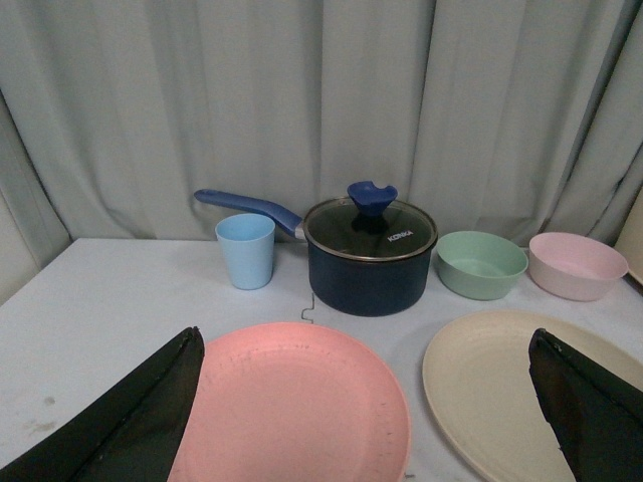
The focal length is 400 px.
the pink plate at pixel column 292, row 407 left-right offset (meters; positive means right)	-0.035
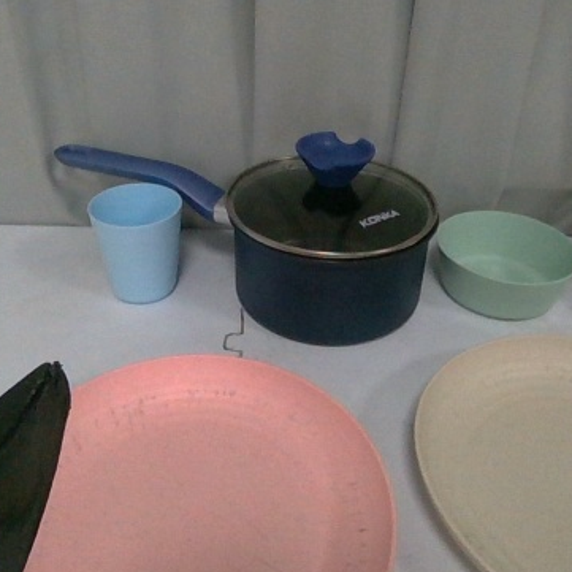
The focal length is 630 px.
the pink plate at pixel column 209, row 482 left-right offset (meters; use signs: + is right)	-0.036
